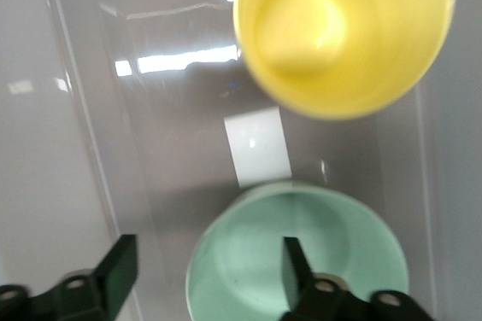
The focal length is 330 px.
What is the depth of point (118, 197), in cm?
22.4
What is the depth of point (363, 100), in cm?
13.2
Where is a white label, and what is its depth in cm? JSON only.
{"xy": [255, 150], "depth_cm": 21.6}
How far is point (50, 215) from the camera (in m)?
0.225
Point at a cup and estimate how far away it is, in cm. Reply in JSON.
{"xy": [343, 18], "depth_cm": 18.9}
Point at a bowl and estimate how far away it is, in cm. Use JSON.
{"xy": [245, 270], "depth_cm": 23.1}
